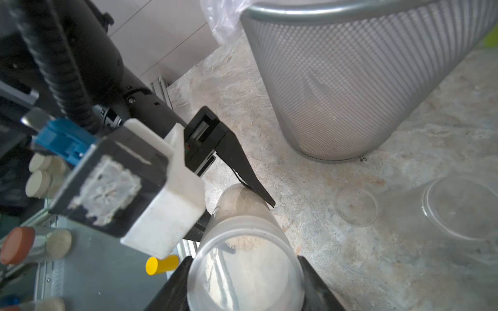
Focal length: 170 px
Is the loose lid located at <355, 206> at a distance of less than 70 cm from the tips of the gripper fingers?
Yep

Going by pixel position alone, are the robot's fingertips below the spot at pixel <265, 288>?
Nope

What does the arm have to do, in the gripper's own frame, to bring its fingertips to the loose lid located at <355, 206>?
Right 20.1 cm, then down 11.1 cm, then forward 18.5 cm

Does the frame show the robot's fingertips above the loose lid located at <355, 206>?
Nope

